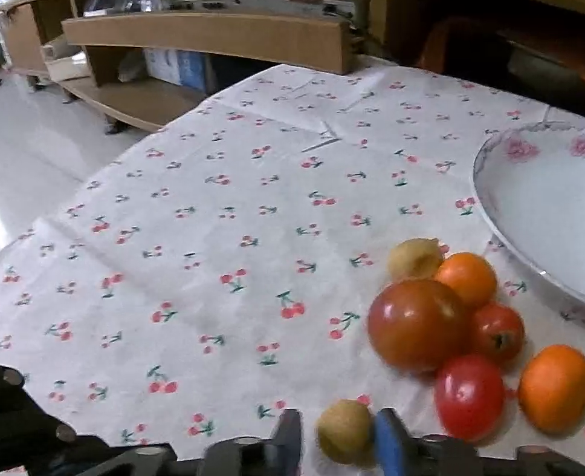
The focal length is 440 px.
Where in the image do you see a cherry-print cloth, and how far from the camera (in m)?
[216, 248], 0.267 m

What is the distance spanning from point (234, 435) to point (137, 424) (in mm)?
48

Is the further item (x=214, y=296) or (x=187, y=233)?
(x=187, y=233)

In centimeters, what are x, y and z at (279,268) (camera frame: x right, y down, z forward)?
(-0.7, 1.7, 25.0)

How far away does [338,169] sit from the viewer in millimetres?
313

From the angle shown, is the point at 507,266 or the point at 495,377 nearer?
the point at 495,377

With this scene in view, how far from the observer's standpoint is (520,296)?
0.690 ft

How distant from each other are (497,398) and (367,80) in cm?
34.8

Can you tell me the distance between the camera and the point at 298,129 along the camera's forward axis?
0.360 m

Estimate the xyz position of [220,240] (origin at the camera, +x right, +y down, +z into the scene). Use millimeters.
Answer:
(-44, 1, 273)

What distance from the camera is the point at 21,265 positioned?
279mm

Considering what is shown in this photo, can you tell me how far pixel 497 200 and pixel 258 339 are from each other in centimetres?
15.7

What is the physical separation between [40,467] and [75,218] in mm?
230

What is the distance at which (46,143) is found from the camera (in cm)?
111.9

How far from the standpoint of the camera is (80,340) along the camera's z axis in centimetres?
22.7

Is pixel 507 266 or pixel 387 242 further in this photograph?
pixel 387 242

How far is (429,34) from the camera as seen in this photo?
0.464m

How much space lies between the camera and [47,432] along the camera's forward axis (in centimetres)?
12.0

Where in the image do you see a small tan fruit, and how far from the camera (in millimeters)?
(345, 429), 139 millimeters
